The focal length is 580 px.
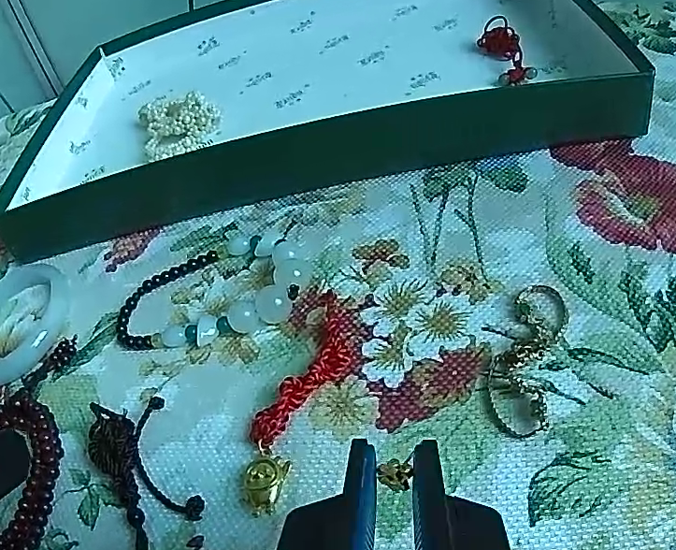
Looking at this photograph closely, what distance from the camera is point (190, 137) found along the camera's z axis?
0.31 metres

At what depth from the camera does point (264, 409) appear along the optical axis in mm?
186

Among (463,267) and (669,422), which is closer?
(669,422)

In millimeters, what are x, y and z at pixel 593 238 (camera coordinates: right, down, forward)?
(97, -15, 205)

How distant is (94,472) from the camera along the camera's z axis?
187mm

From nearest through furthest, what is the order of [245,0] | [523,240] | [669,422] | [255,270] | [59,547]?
[669,422] < [59,547] < [523,240] < [255,270] < [245,0]

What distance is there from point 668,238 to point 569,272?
4.5cm

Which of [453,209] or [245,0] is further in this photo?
[245,0]

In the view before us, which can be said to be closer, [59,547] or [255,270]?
[59,547]

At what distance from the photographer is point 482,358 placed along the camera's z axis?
181mm

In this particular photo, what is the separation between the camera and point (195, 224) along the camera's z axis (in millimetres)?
267

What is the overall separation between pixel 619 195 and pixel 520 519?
0.463 ft

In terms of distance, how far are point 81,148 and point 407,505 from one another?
0.32 metres

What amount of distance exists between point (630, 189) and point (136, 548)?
0.752 ft

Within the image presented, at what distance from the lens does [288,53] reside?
36.9cm

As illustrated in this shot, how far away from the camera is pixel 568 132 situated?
23.7 cm

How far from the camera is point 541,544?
0.446ft

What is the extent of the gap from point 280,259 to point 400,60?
0.17m

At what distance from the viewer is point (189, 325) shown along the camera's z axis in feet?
0.72

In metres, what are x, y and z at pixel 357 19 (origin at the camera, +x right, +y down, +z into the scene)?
(0.011, -0.183, 0.384)

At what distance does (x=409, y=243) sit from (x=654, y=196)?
10.5 cm

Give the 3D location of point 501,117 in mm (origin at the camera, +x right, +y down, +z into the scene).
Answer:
(68, -68, 232)

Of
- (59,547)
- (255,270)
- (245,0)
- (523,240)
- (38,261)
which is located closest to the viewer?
(59,547)
